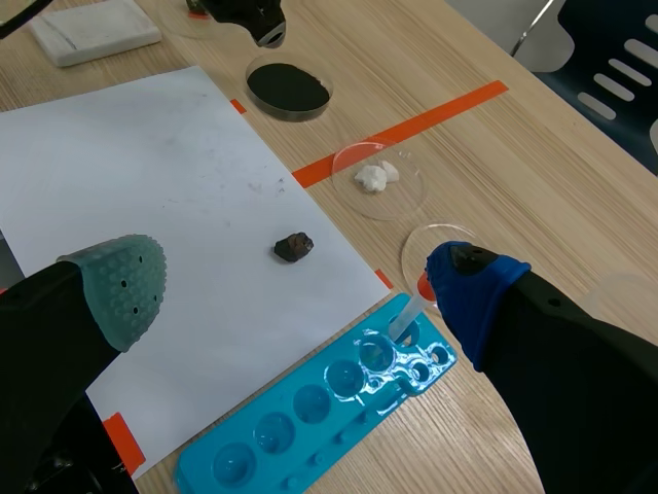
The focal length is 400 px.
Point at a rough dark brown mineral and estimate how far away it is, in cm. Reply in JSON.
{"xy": [295, 246], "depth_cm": 30.4}
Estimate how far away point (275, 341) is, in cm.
28.5
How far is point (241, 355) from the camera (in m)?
0.275
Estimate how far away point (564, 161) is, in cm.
46.0
